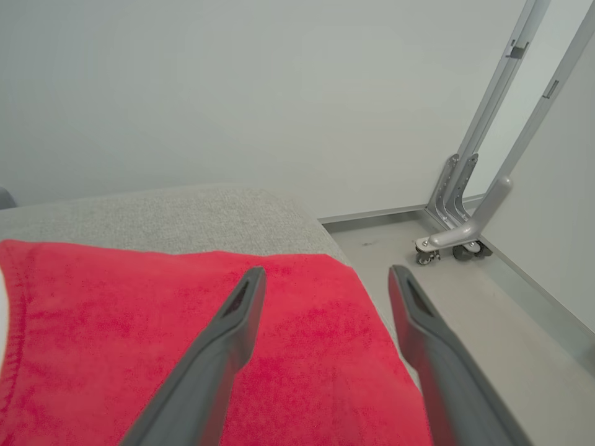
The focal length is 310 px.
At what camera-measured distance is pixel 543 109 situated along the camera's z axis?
55.2 cm

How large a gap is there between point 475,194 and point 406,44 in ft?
1.680

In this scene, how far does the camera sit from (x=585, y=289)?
1.721 ft

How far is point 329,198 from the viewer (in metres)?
0.740

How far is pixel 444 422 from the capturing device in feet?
0.189

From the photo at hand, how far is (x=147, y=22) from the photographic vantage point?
1.449 feet

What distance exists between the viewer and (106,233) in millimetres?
254

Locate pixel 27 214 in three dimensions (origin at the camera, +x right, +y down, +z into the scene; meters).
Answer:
(-0.232, -0.007, 0.276)

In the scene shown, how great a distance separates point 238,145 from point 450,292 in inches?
22.43

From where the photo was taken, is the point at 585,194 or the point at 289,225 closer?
the point at 289,225

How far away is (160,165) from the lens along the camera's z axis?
1.849 ft

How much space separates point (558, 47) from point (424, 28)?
333 millimetres

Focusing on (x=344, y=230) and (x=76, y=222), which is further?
(x=344, y=230)

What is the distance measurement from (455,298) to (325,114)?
19.78 inches

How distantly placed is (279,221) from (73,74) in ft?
1.256

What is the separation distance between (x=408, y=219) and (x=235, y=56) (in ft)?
2.110

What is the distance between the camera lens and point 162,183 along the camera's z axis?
58.3 cm

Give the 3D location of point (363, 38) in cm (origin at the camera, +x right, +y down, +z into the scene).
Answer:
(11.4, -31.8, 54.1)

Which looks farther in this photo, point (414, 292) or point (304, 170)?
point (304, 170)

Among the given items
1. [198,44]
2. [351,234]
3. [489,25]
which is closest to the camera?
[198,44]

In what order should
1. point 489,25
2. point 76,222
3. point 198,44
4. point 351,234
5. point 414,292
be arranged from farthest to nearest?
point 351,234
point 489,25
point 198,44
point 76,222
point 414,292

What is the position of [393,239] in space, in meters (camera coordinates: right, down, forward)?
(0.265, 0.044, 0.831)

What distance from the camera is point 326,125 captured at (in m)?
0.618
